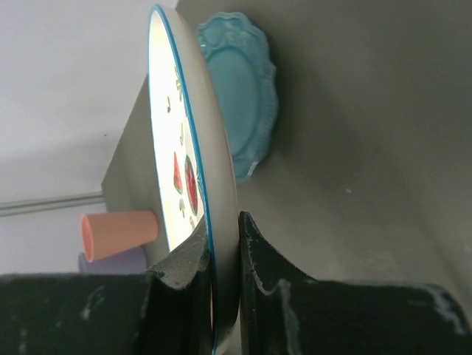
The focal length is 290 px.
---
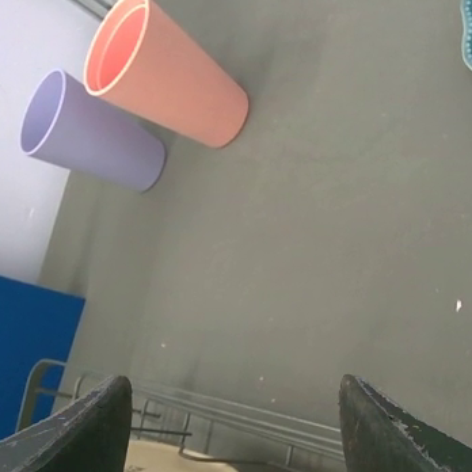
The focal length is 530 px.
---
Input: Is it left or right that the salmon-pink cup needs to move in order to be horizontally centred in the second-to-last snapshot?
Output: Right
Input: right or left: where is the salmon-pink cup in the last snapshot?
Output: Left
